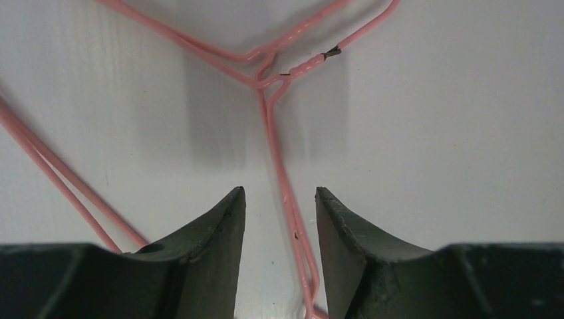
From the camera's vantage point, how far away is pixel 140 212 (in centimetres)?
16.7

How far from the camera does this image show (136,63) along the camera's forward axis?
0.16 metres

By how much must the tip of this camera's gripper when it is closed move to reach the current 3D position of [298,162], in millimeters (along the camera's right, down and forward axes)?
(10, -17, 21)

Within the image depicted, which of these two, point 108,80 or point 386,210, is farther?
point 386,210

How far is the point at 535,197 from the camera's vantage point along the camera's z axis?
0.18 m

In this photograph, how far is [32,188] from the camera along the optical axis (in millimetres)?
161

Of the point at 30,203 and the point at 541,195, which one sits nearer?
the point at 30,203

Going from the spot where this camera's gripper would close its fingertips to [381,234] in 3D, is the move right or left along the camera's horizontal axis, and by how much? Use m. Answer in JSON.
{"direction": "right", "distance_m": 0.032}

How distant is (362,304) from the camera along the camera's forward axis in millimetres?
63

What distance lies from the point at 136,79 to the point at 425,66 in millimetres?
167

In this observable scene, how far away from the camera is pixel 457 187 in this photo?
17.9cm

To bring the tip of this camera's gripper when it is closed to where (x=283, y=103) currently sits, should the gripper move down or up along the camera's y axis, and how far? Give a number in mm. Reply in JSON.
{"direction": "up", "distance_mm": 51}

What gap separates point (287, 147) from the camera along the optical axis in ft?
0.55

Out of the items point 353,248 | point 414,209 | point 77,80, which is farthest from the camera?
point 414,209

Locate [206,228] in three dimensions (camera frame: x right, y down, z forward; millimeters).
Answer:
(-25, 22, 92)

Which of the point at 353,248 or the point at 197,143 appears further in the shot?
the point at 197,143

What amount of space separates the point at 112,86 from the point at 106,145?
0.03 m

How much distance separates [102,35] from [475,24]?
21.2 cm

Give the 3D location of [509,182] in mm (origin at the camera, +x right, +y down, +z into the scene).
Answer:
(145, 14, 181)

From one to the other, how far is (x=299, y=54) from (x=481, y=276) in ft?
0.49

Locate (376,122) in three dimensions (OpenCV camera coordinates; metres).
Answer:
(0.056, -0.023, 0.170)

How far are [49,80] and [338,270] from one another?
0.18m

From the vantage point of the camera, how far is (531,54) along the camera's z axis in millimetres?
172

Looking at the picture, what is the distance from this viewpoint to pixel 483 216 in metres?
0.18

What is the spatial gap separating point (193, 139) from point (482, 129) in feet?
0.58

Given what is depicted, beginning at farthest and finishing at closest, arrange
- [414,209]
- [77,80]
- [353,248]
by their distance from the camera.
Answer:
[414,209] → [77,80] → [353,248]

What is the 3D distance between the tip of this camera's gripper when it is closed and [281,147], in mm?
31
